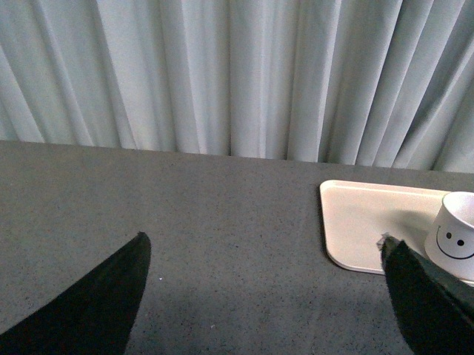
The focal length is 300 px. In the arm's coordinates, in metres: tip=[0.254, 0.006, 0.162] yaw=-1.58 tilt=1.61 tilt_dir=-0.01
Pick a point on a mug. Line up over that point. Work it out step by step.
Mug: pixel (449, 239)
Spot straight below the gripper: below the picture
Gap right in the picture ~ 0.263 m
Gap up in the picture ~ 0.212 m
Picture right, in the arm's axes = (cos(yaw), sin(yaw)) = (cos(-1.58), sin(-1.58)) = (-0.009, -1.000)
Picture up, in the arm's axes = (-sin(yaw), cos(yaw)) = (1.000, -0.009)
Move = gap right * picture right + gap up * picture up = 0.263 * (-0.009, -1.000) + 0.212 * (1.000, -0.009) = (0.210, -0.265) m
Goal = tip + move = (0.254, 0.006) + (0.210, -0.265) = (0.464, -0.259) m
Distance to move = sqrt(0.210**2 + (-0.265)**2) = 0.338 m
Lined up before the move (within 0.02 m)? 0.338 >= 0.02, so no
